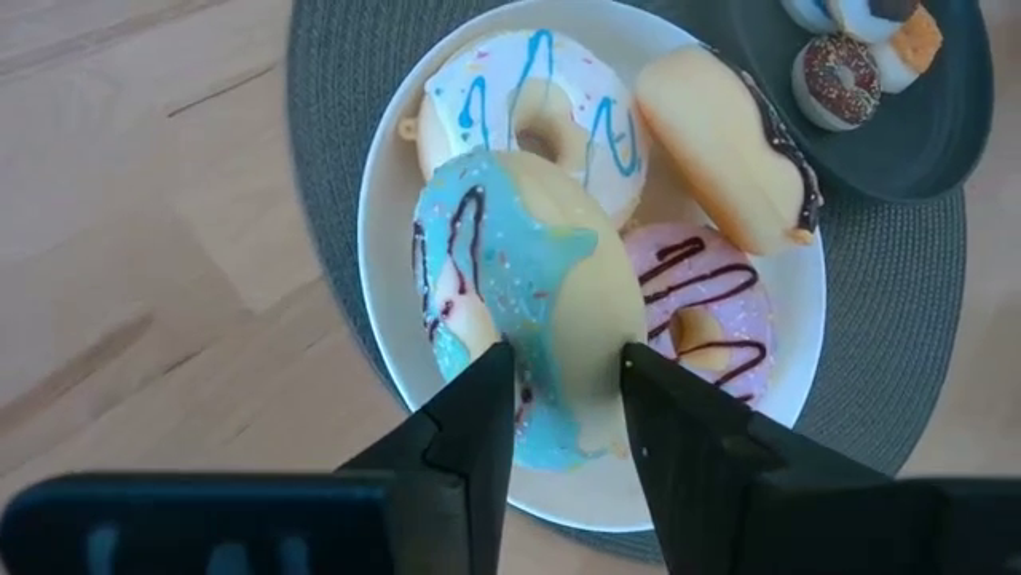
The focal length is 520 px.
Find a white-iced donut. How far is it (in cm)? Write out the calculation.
Position in the image: (522, 95)
Endpoints: (425, 89), (650, 144)
Span in the image = sqrt((650 - 425)^2 + (144 - 89)^2) = 232 px
Real span: about 7.9 cm
Depth = focal length * real span / span in the image = 520 * 7.9 / 232 = 17.7 cm
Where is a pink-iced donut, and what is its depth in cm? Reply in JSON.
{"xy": [707, 301], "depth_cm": 18.9}
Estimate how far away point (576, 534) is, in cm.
19.4
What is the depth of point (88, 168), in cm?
15.4
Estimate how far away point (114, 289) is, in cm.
15.2
